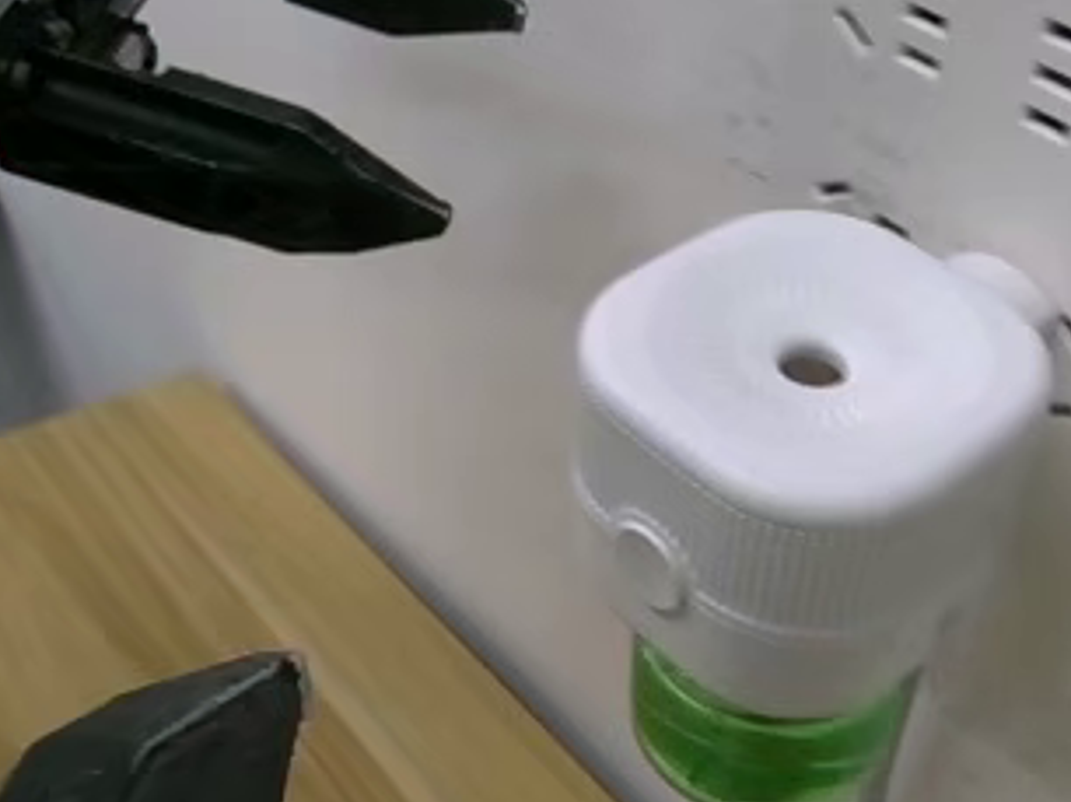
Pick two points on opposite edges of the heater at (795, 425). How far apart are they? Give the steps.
Real span ~ 8.8 cm
Edge pixels: (678, 788), (861, 222)
Apparent span = sqrt((861 - 678)**2 + (788 - 222)**2) = 595 px
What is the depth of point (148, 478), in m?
0.638
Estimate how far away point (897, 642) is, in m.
0.179
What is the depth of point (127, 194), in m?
0.245
